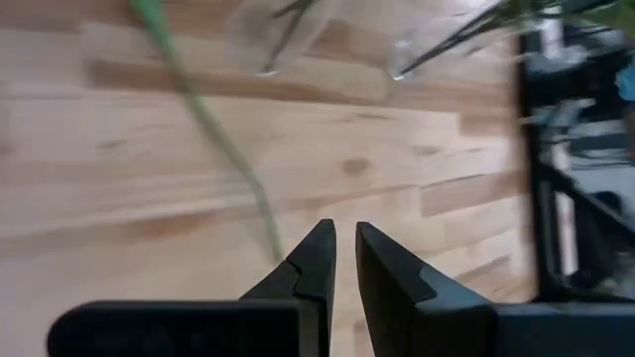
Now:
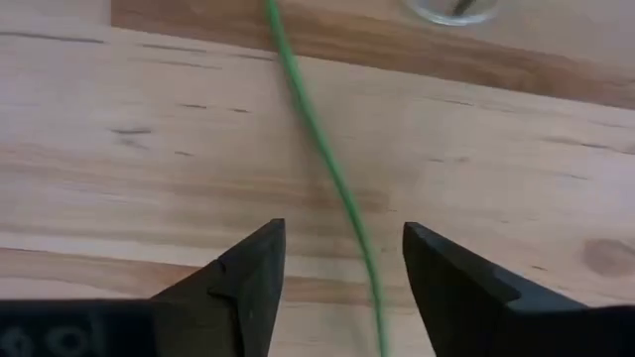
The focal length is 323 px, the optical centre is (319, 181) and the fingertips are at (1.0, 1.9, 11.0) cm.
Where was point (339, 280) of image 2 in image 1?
[242, 205]
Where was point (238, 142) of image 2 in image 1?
[173, 143]
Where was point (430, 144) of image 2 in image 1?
[268, 130]
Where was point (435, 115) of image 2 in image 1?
[267, 117]
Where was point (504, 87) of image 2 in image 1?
[294, 100]
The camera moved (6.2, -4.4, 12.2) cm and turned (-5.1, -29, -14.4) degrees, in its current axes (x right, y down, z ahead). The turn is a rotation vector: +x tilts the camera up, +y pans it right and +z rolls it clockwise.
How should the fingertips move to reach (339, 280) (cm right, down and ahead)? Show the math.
Same point in image 1: (242, 205)
Lens distortion: small
Without the rotation = (242, 205) rotated by (5.1, 29, 14.4) degrees = (408, 177)
Parallax in y = 177 - 280 = -103 px
Pixels from centre = 177 - 181 = -4 px
Depth = (focal length * move down - pixels from centre * move ahead) / parallax = (323 * (-4.4) - (-4) * 12.2) / (-103) = (-1421.2 - (-48.8)) / (-103) = -1372.4 / (-103) = 13.3 cm
Right of the camera = (x - centre x) * depth / focal length = (339 - 319) * 13.3 / 323 = 0.8 cm
Down from the camera = (y - centre y) * depth / focal length = (280 - 181) * 13.3 / 323 = 4.1 cm
From the fingertips = (right, down, depth) - fingertips = (0.8, 4.1, 13.3) - (1.0, 1.9, 11.0) = (-0.2, 2.2, 2.3) cm
Between the fingers? no
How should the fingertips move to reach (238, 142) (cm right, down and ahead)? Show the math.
Same point in image 1: (173, 143)
Lens distortion: small
Without the rotation = (173, 143) rotated by (5.1, 29, 14.4) degrees = (359, 104)
Parallax in x = 359 - 238 = 121 px
Pixels from centre = 359 - 319 = 40 px
Depth = (focal length * move right - pixels from centre * move ahead) / parallax = (323 * 6.2 - 40 * 12.2) / 121 = (2002.6 - 488) / 121 = 1514.6 / 121 = 12.5 cm
Right of the camera = (x - centre x) * depth / focal length = (238 - 319) * 12.5 / 323 = -3.1 cm
Down from the camera = (y - centre y) * depth / focal length = (142 - 181) * 12.5 / 323 = -1.5 cm
From the fingertips = (right, down, depth) - fingertips = (-3.1, -1.5, 12.5) - (1.0, 1.9, 11.0) = (-4.1, -3.4, 1.5) cm
Between the fingers? no
